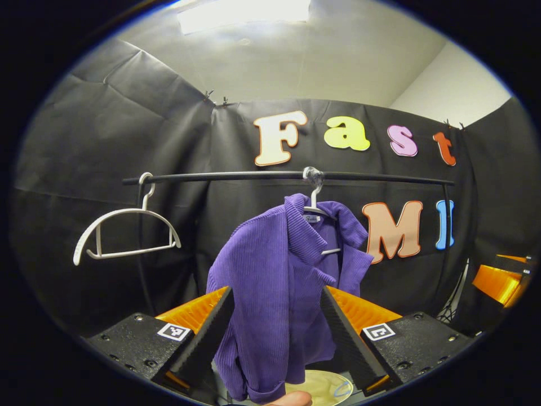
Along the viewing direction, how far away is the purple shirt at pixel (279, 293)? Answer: 20.4 cm
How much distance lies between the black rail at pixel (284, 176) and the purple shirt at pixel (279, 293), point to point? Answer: 23.2 cm
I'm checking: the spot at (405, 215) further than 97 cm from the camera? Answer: no
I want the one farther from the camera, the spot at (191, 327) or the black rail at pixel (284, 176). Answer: the black rail at pixel (284, 176)
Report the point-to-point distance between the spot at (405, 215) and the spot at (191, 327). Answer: 83.9 cm
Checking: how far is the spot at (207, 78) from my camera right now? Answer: 138.7 cm
